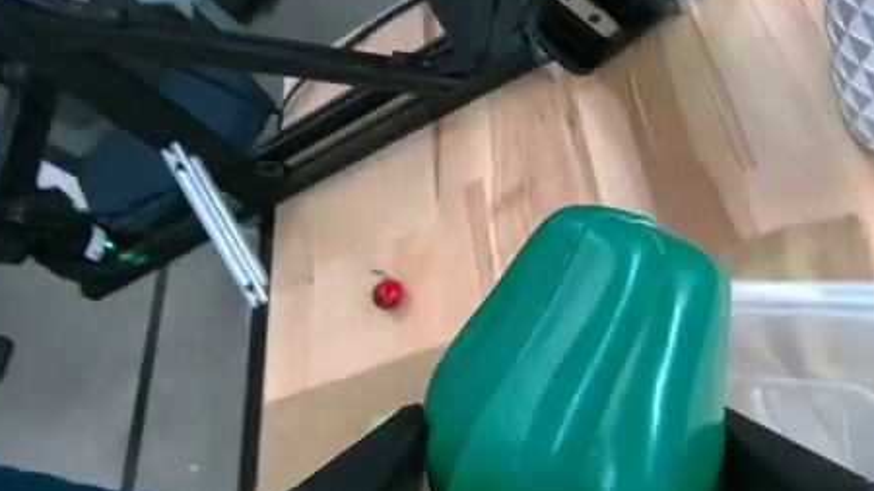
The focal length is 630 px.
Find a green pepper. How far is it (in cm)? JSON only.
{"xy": [583, 402], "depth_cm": 8.7}
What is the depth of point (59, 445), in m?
2.29
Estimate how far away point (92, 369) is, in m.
2.38
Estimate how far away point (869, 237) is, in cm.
33.8
